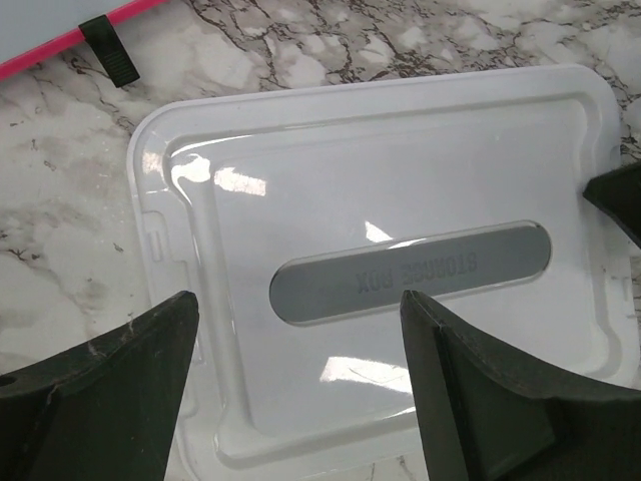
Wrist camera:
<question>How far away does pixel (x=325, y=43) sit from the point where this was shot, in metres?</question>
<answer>0.247</answer>
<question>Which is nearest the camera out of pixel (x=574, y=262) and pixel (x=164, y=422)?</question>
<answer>pixel (x=164, y=422)</answer>
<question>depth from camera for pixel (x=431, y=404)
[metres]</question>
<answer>0.111</answer>
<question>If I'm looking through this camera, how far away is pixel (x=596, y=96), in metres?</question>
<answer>0.273</answer>
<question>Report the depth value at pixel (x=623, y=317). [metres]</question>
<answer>0.288</answer>
